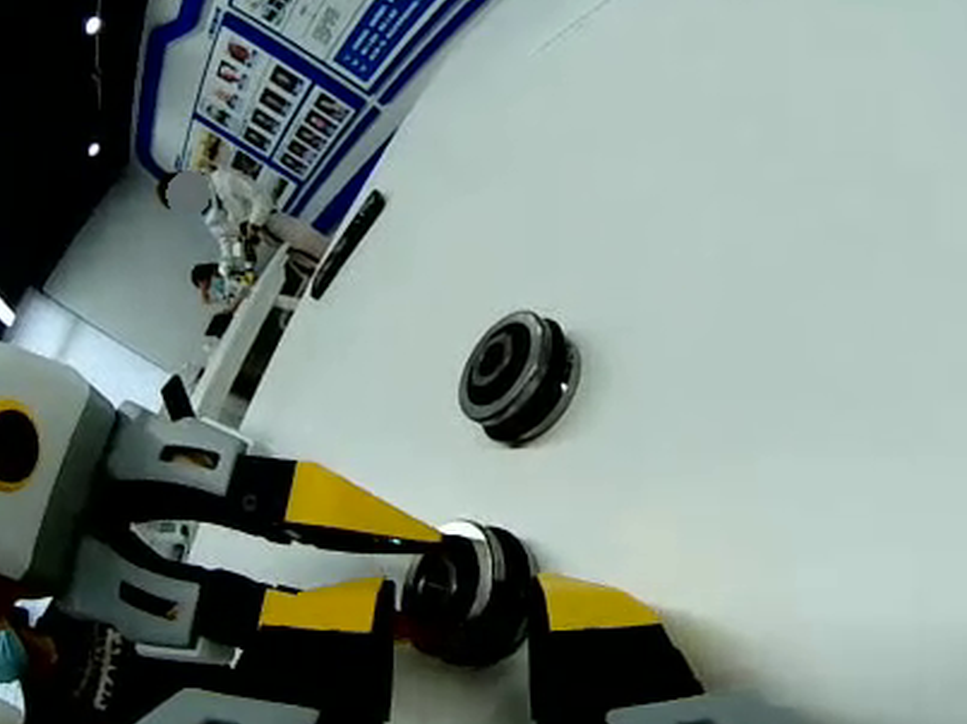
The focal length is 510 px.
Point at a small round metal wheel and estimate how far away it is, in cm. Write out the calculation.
Position in the image: (524, 365)
Opposite edges: (481, 422), (562, 331)
Size in the image = sqrt((562 - 481)^2 + (422 - 331)^2) = 122 px
Actual size: about 3.9 cm
Distance = focal length * actual size / size in the image = 510 * 3.9 / 122 = 16.3 cm
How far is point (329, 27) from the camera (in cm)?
213.6
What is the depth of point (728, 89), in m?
0.168
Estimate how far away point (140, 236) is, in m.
3.635
